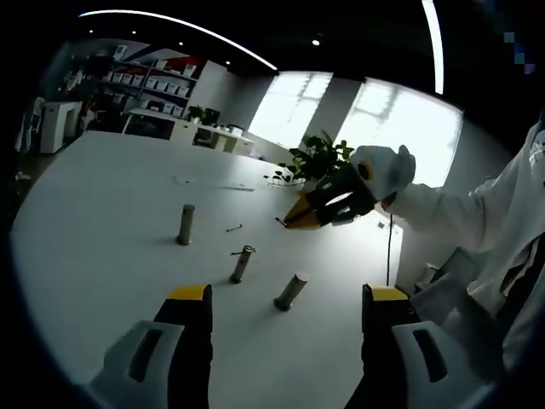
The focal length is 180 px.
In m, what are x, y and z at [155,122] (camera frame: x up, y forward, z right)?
(2.022, 3.077, -2.995)

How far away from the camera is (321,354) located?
175mm

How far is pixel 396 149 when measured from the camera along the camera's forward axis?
199.9cm

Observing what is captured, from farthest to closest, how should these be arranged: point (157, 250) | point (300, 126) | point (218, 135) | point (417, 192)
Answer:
point (218, 135), point (300, 126), point (417, 192), point (157, 250)

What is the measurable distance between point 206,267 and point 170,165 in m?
0.451

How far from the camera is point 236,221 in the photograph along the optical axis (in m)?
0.401

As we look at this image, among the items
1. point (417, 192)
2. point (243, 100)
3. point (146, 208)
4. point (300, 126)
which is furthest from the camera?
point (243, 100)

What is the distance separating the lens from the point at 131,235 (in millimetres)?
204

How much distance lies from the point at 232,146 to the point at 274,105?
145.5 cm

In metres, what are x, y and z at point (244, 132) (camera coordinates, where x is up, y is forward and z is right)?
(1.882, 4.115, -0.948)

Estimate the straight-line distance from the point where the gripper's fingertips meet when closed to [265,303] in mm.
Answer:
139

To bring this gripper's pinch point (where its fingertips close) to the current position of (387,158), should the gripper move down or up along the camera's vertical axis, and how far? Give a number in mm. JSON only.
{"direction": "up", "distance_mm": 120}

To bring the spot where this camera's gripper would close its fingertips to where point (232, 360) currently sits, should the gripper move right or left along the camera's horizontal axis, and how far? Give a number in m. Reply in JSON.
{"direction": "left", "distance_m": 0.057}

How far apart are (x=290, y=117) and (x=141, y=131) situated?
3.388 metres

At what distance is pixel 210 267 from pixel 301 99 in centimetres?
367.0

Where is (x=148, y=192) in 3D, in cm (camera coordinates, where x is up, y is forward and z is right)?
(3.5, 32.2, -30.3)

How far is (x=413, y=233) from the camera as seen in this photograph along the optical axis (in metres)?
1.834

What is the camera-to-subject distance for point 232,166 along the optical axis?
0.841 metres

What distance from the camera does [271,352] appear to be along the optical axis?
159 mm

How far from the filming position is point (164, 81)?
2.961 meters

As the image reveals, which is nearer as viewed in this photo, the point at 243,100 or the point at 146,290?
the point at 146,290

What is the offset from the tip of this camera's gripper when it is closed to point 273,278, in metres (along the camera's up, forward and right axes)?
(-0.058, 0.172, -0.019)

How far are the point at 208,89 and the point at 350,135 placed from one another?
13.735 ft

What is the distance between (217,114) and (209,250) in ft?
12.376

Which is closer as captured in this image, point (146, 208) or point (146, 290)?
point (146, 290)

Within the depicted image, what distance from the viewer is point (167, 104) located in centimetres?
327.4
